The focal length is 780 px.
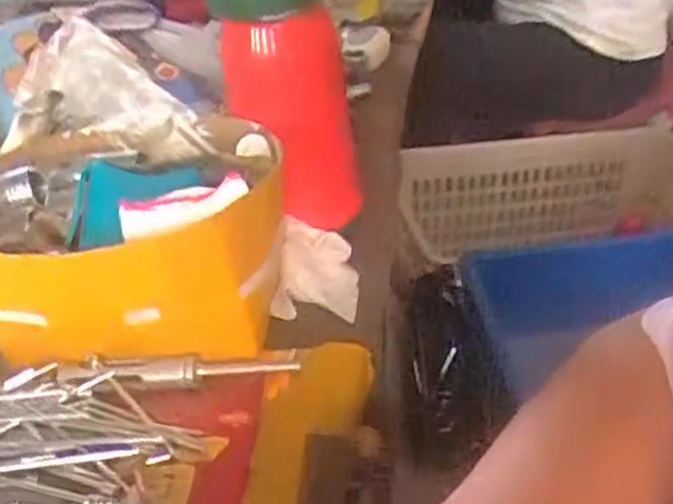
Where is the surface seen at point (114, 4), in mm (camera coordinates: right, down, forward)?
(-189, -210, 665)

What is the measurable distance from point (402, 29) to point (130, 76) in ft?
1.838

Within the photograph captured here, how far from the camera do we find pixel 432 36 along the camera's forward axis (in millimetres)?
1155

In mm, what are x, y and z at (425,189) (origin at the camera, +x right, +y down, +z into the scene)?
(160, -112, 1398)

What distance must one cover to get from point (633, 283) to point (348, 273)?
71.5cm

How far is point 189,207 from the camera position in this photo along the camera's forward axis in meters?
0.436

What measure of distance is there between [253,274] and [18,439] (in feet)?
0.491

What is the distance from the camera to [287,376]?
435mm

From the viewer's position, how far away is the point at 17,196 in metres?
0.468

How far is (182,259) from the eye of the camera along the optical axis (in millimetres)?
409

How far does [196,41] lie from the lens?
0.675m

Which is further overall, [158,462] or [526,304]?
[526,304]

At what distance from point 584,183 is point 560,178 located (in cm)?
4.5

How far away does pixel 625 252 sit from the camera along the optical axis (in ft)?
3.500

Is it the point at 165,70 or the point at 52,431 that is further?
the point at 165,70

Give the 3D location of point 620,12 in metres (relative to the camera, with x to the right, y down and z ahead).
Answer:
(0.611, -0.514, 1.665)

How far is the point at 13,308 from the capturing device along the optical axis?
42.7 cm

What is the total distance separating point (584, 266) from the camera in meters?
1.064

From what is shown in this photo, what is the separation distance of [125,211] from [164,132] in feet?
0.317

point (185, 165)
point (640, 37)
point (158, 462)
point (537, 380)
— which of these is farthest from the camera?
point (640, 37)

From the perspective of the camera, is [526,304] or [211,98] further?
[526,304]

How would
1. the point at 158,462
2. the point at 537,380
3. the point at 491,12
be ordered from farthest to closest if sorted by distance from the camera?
the point at 491,12
the point at 537,380
the point at 158,462

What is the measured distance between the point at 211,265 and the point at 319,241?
0.121m
